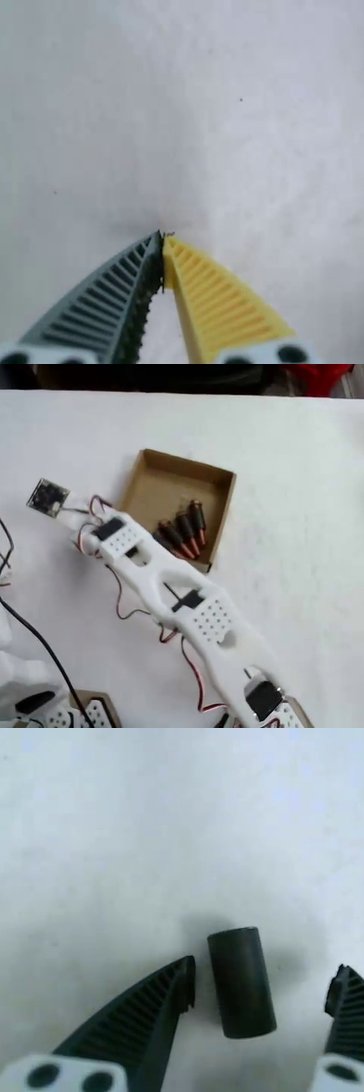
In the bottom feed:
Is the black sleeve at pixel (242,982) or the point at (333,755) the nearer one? The black sleeve at pixel (242,982) is the nearer one.
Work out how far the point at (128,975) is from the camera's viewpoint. That's 0.152 meters.
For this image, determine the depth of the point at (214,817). Approximately 0.161 meters.
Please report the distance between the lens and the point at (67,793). 0.155 meters from the camera.
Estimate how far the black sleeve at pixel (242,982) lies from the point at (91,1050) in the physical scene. About 0.065 meters, straight-line.
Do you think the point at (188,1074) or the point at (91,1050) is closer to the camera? The point at (91,1050), by the look of it.
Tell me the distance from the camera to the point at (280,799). Depth: 0.165 meters.
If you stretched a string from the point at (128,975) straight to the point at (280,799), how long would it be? Approximately 0.111 meters.
